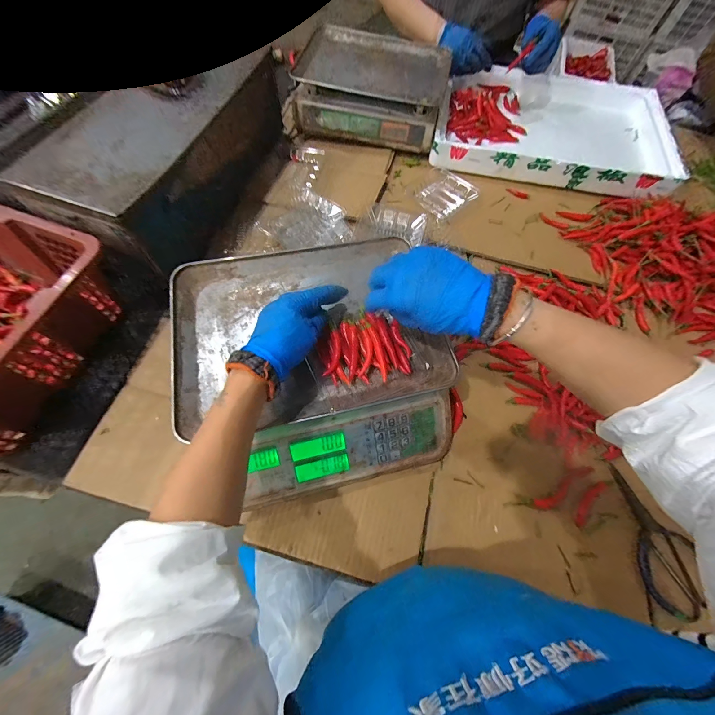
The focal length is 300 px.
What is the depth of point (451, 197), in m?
0.633
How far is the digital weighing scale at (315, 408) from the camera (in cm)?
42.1
